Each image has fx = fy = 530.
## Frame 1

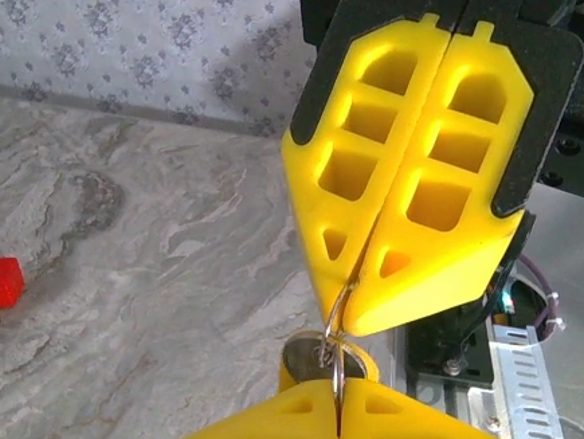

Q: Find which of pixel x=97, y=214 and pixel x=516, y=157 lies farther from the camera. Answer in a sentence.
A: Between pixel x=97, y=214 and pixel x=516, y=157, the object deeper in the scene is pixel x=97, y=214.
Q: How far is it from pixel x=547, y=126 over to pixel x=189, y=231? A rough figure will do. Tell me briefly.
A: The Euclidean distance from pixel x=547, y=126 to pixel x=189, y=231 measures 46 centimeters.
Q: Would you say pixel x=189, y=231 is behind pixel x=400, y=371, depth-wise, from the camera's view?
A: yes
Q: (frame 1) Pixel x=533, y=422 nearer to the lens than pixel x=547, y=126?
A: no
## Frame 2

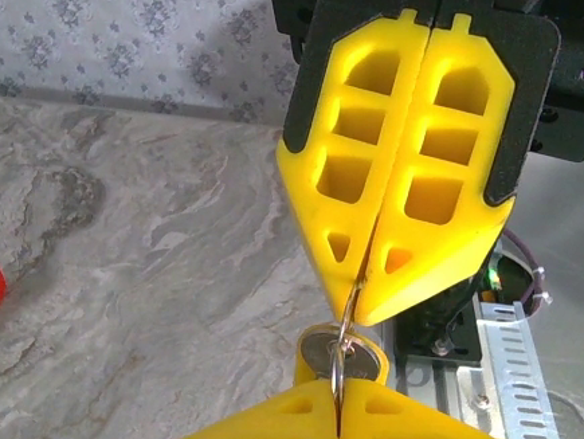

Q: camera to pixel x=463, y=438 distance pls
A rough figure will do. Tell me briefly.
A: The camera's distance to pixel x=463, y=438 comes out to 7 centimeters.
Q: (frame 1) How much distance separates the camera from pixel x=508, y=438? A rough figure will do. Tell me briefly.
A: Judging by eye, pixel x=508, y=438 is 38 centimeters from the camera.
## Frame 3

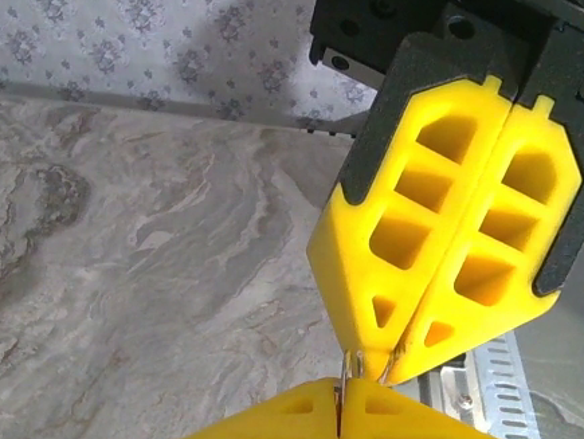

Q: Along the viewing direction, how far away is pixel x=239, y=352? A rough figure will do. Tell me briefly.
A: The distance from the camera to pixel x=239, y=352 is 42 centimeters.
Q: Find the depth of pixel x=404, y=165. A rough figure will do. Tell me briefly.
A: The scene depth at pixel x=404, y=165 is 10 centimeters.
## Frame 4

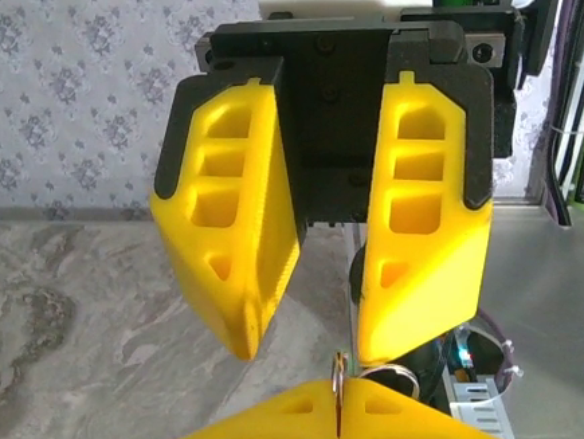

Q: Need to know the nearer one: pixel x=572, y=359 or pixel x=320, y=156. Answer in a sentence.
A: Weighing pixel x=572, y=359 against pixel x=320, y=156 for camera distance, the nearer is pixel x=320, y=156.
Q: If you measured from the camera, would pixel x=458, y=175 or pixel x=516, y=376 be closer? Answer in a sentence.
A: Of pixel x=458, y=175 and pixel x=516, y=376, the lower depth value goes to pixel x=458, y=175.
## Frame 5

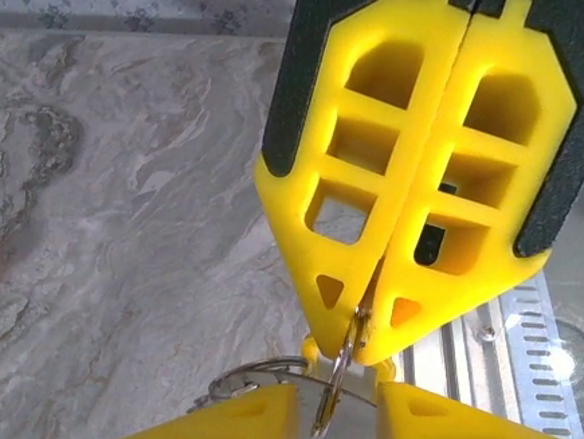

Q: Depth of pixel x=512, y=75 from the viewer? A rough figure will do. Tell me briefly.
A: The distance between the lens and pixel x=512, y=75 is 8 centimeters.
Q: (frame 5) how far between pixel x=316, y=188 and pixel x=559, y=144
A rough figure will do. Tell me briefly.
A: Pixel x=316, y=188 and pixel x=559, y=144 sit about 4 centimeters from each other.
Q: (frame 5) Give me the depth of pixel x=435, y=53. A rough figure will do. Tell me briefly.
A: Pixel x=435, y=53 lies at roughly 8 centimeters from the camera.
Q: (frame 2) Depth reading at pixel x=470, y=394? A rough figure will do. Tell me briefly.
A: The camera sees pixel x=470, y=394 at a depth of 39 centimeters.
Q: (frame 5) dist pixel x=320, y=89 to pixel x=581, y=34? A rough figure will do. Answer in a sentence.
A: A string stretched from pixel x=320, y=89 to pixel x=581, y=34 would measure 4 centimeters.
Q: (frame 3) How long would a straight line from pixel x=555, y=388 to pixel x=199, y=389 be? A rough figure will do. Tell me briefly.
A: The estimated distance from pixel x=199, y=389 to pixel x=555, y=388 is 28 centimeters.
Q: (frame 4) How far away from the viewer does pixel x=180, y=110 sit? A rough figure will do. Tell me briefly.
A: Pixel x=180, y=110 has a depth from the camera of 13 centimeters.
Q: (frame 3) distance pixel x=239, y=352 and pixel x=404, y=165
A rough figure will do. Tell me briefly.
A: Between pixel x=239, y=352 and pixel x=404, y=165, the distance is 34 centimeters.
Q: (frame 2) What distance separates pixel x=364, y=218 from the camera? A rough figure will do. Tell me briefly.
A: The camera sees pixel x=364, y=218 at a depth of 11 centimeters.
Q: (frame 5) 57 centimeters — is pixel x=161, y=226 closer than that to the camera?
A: yes
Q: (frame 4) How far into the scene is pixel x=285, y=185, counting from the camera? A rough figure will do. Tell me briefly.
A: The distance between the lens and pixel x=285, y=185 is 14 centimeters.
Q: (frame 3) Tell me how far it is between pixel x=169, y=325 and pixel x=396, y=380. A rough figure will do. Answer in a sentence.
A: The real-world distance between pixel x=169, y=325 and pixel x=396, y=380 is approximately 35 centimeters.
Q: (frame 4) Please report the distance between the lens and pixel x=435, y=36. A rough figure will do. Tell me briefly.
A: The range from the camera to pixel x=435, y=36 is 13 centimeters.
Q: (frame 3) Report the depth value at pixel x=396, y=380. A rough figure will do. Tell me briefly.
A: Pixel x=396, y=380 sits 10 centimeters from the camera.
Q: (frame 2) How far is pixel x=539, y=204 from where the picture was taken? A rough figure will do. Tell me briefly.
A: The depth of pixel x=539, y=204 is 58 centimeters.
